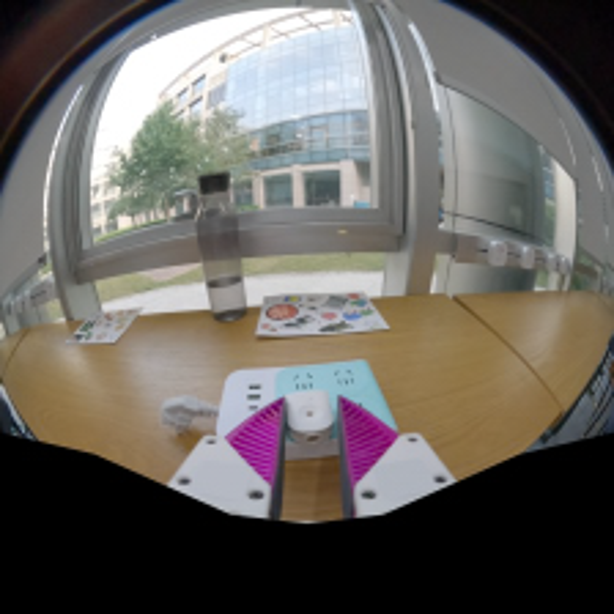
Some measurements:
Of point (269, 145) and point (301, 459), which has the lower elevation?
point (301, 459)
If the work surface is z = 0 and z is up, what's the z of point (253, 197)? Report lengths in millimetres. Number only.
205
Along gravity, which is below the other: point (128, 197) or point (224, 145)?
point (128, 197)
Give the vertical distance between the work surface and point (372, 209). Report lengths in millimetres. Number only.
172
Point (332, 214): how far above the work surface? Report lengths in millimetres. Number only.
160
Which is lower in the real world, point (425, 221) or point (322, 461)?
point (322, 461)
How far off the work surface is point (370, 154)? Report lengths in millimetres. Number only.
302
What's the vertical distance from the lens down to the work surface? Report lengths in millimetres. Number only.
201
